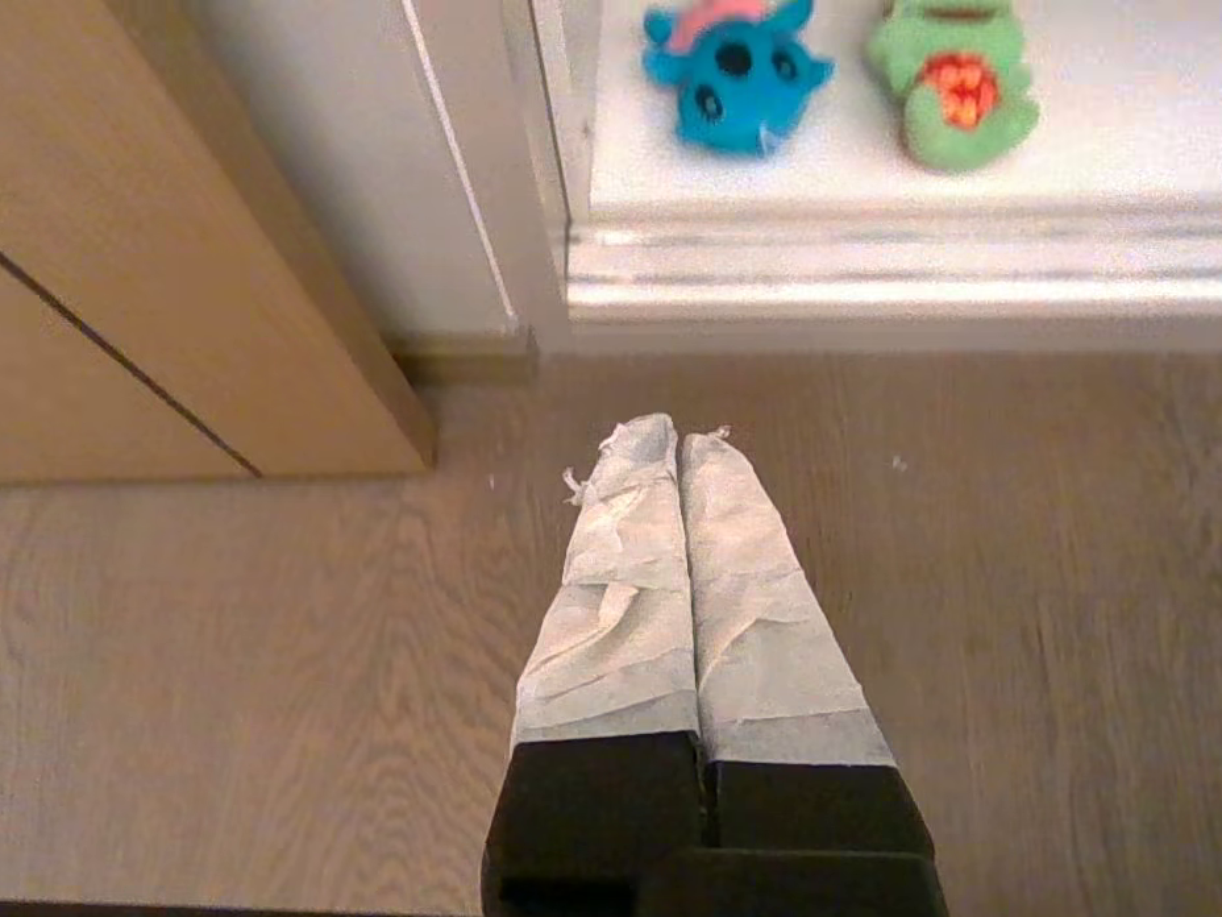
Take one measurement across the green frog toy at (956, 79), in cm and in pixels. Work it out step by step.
Real span ≈ 11.7 cm
Endpoints: (894, 92), (1026, 66)
Span in the image = √((1026 − 894)² + (92 − 66)²) = 135 px
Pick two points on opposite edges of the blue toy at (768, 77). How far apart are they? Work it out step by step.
Real span ≈ 15.2 cm
Endpoints: (665, 84), (831, 73)
Span in the image = √((831 − 665)² + (84 − 73)²) = 166 px
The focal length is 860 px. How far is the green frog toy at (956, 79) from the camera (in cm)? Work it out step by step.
Distance = focal length × real span ÷ span in the image = 860 × 11.7 ÷ 135 = 74.5 cm
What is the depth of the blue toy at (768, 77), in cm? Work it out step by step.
Distance = focal length × real span ÷ span in the image = 860 × 15.2 ÷ 166 = 78.7 cm
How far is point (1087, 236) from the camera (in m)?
0.755
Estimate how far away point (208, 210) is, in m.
0.438
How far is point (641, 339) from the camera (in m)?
0.821
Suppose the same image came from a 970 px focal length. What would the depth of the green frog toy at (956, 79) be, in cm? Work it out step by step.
Distance = focal length × real span ÷ span in the image = 970 × 11.7 ÷ 135 = 84.1 cm
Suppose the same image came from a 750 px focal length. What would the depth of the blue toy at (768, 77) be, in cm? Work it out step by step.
Distance = focal length × real span ÷ span in the image = 750 × 15.2 ÷ 166 = 68.7 cm
